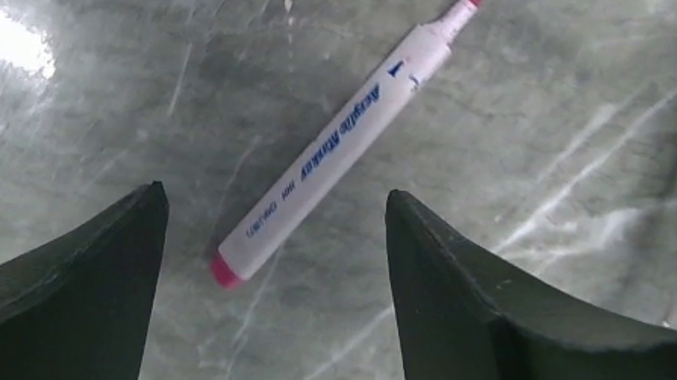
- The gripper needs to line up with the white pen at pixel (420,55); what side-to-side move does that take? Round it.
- 4 centimeters to the right.
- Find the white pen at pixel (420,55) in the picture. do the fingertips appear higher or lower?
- Lower.
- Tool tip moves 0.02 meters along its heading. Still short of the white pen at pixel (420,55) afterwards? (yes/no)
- yes
